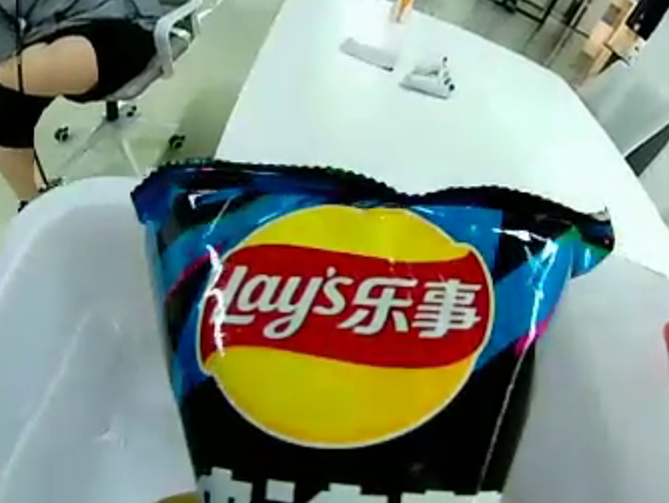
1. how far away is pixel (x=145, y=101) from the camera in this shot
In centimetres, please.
178.3 cm
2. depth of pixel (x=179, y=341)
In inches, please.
2.8 in
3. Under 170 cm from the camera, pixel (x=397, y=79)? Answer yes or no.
Yes
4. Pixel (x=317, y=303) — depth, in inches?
2.8 in
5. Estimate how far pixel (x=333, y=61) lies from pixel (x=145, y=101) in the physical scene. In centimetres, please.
130.6 cm
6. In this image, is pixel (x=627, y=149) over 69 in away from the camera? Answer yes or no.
No
